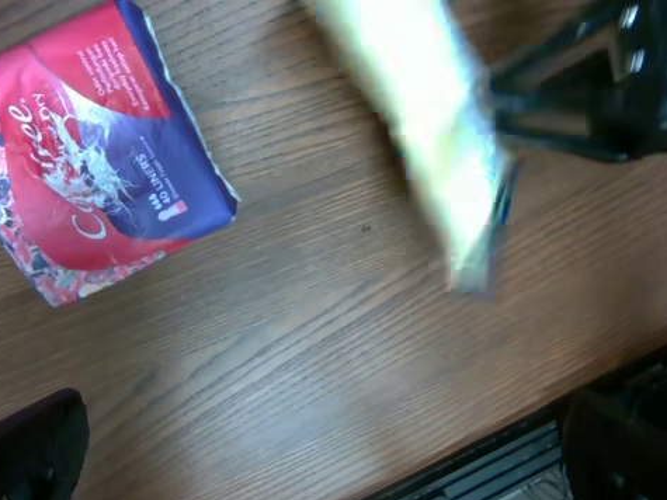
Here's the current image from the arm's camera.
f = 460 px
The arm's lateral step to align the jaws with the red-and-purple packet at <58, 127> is 13.1cm left.
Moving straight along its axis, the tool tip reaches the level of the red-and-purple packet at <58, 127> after 16.3cm.
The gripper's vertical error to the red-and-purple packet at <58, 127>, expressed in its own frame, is 2.9cm up.
